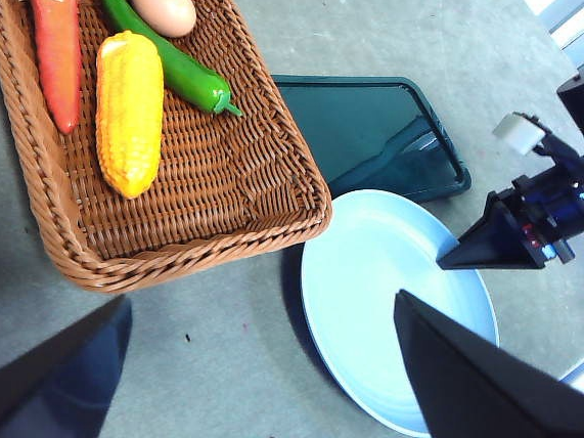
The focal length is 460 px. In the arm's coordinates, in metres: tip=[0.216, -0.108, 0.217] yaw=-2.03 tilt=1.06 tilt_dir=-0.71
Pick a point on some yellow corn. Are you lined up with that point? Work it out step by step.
Yellow corn: at (129, 111)
Going straight down, the gripper lands: below the image
Offset right in the image ≈ -0.043 m
Offset up in the image ≈ 0.178 m
Image right, in the arm's axes = (cos(yaw), sin(yaw)) = (cos(-2.03), sin(-2.03)) = (-0.443, -0.896)
Image up, in the arm's axes = (-sin(yaw), cos(yaw)) = (0.896, -0.443)
Move = offset right · image right + offset up · image up = -0.043 · (-0.443, -0.896) + 0.178 · (0.896, -0.443) = (0.179, -0.040) m
Goal = tip + move = (0.216, -0.108) + (0.179, -0.040) = (0.395, -0.148) m
Distance to move = √(0.179² + (-0.040)²) = 0.183 m
Lined up (within 0.02 m)? 0.183 ≥ 0.02, so no
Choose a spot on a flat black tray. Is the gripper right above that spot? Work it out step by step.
Flat black tray: at (370, 136)
Going straight down, the gripper lands: below the image
Offset right in the image ≈ 0.207 m
Offset up in the image ≈ 0.304 m
Image right, in the arm's axes = (cos(yaw), sin(yaw)) = (cos(-2.03), sin(-2.03)) = (-0.443, -0.896)
Image up, in the arm's axes = (-sin(yaw), cos(yaw)) = (0.896, -0.443)
Move = offset right · image right + offset up · image up = 0.207 · (-0.443, -0.896) + 0.304 · (0.896, -0.443) = (0.181, -0.320) m
Goal = tip + move = (0.216, -0.108) + (0.181, -0.320) = (0.397, -0.428) m
Distance to move = √(0.181² + (-0.320)²) = 0.368 m
Lined up (within 0.02 m)? 0.368 ≥ 0.02, so no
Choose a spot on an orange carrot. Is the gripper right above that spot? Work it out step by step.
Orange carrot: at (54, 35)
Going straight down, the gripper lands: below the image
Offset right in the image ≈ -0.103 m
Offset up in the image ≈ 0.233 m
Image right, in the arm's axes = (cos(yaw), sin(yaw)) = (cos(-2.03), sin(-2.03)) = (-0.443, -0.896)
Image up, in the arm's axes = (-sin(yaw), cos(yaw)) = (0.896, -0.443)
Move = offset right · image right + offset up · image up = -0.103 · (-0.443, -0.896) + 0.233 · (0.896, -0.443) = (0.254, -0.011) m
Goal = tip + move = (0.216, -0.108) + (0.254, -0.011) = (0.470, -0.119) m
Distance to move = √(0.254² + (-0.011)²) = 0.254 m
Lined up (within 0.02 m)? 0.254 ≥ 0.02, so no
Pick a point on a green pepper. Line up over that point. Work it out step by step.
Green pepper: at (166, 48)
Going straight down, the gripper lands: below the image
Offset right in the image ≈ -0.027 m
Offset up in the image ≈ 0.273 m
Image right, in the arm's axes = (cos(yaw), sin(yaw)) = (cos(-2.03), sin(-2.03)) = (-0.443, -0.896)
Image up, in the arm's axes = (-sin(yaw), cos(yaw)) = (0.896, -0.443)
Move = offset right · image right + offset up · image up = -0.027 · (-0.443, -0.896) + 0.273 · (0.896, -0.443) = (0.257, -0.097) m
Goal = tip + move = (0.216, -0.108) + (0.257, -0.097) = (0.473, -0.205) m
Distance to move = √(0.257² + (-0.097)²) = 0.275 m
Lined up to begin with (within 0.02 m)? 0.275 ≥ 0.02, so no
